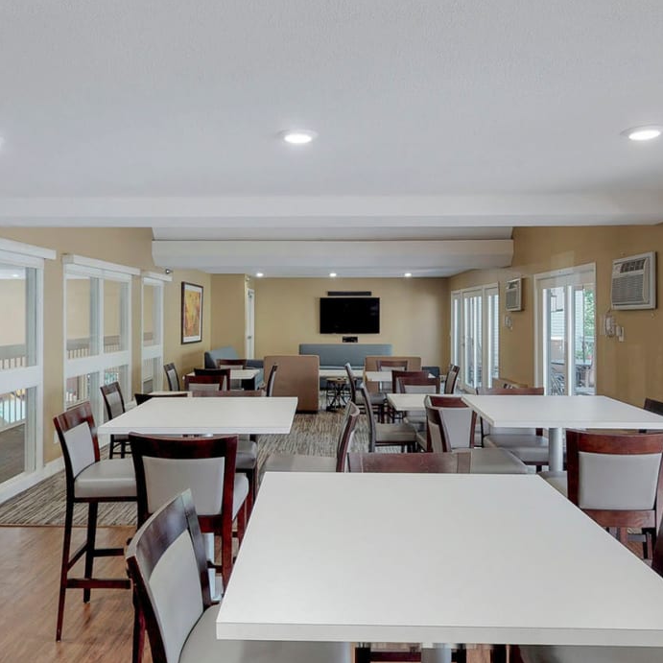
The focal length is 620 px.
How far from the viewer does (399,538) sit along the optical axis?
1524 millimetres

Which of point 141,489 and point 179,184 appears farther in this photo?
point 179,184

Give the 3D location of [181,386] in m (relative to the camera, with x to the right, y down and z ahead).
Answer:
(-2.16, 0.79, 8.82)

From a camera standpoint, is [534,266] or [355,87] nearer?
[355,87]

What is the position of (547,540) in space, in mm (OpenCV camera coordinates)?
(529, 515, 1540)

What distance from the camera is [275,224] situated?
14.8 ft

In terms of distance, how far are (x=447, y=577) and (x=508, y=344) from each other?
6934 millimetres

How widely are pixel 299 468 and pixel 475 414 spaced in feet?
4.13

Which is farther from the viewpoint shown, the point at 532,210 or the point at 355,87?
the point at 532,210

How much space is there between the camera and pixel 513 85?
2.25 m

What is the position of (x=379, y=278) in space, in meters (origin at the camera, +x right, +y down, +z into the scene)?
(0.94, -1.04, 12.37)

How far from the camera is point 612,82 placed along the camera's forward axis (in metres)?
2.23

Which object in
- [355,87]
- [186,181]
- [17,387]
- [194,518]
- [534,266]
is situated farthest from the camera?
[534,266]

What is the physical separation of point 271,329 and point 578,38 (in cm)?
1089

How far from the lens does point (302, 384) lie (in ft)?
30.1

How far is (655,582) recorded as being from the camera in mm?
1308

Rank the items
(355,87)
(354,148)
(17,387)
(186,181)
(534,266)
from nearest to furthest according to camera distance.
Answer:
(355,87) < (354,148) < (186,181) < (17,387) < (534,266)

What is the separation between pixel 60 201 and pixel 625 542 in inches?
156

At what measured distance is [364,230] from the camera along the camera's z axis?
7421 mm

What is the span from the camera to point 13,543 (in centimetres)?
376

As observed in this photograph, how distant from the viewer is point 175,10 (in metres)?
1.66

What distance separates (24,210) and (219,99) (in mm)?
2456

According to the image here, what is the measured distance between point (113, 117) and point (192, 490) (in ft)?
5.09
